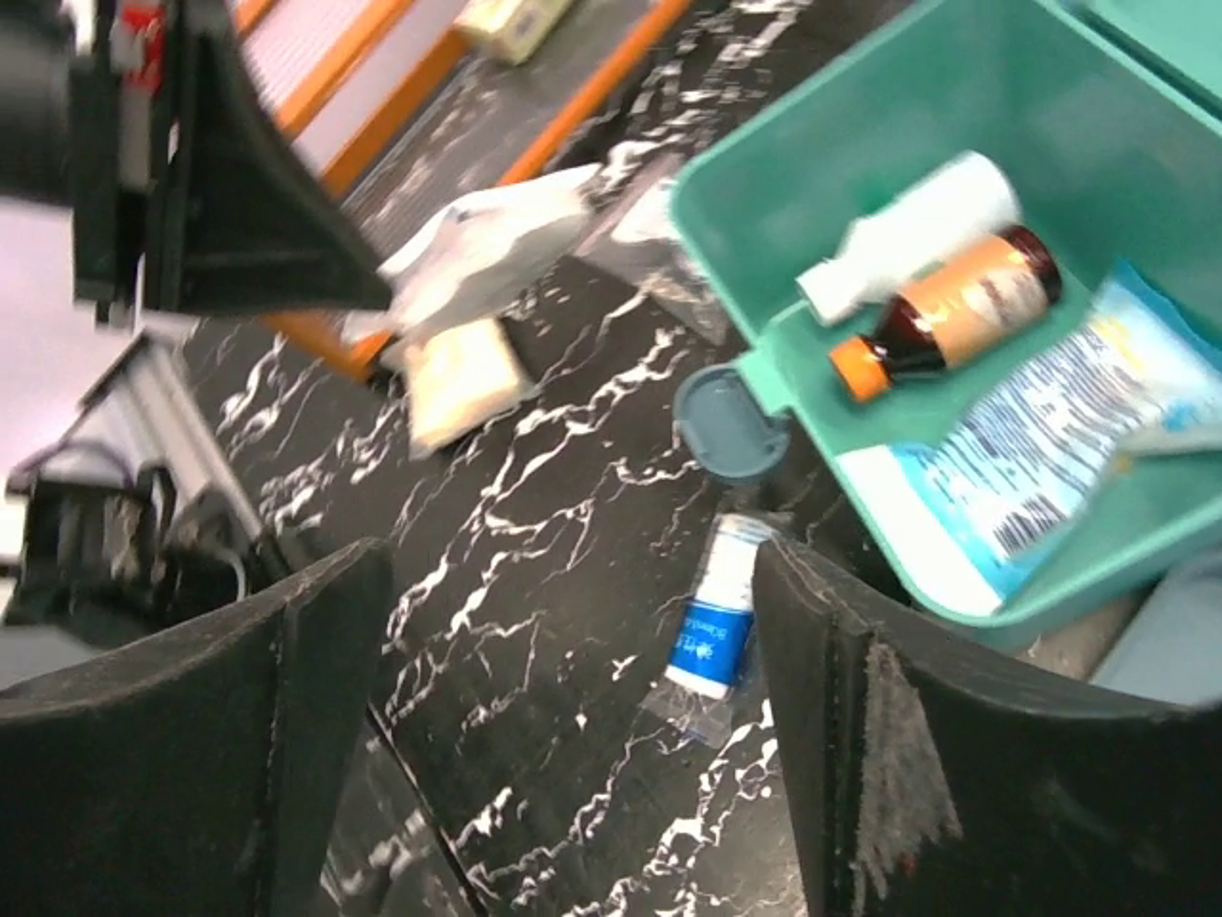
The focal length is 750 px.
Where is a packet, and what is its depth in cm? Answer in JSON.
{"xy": [690, 696], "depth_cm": 36.2}
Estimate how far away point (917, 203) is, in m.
0.35
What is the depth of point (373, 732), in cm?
43.5
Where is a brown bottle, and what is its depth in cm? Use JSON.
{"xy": [999, 285], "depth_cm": 32.1}
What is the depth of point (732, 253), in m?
0.36
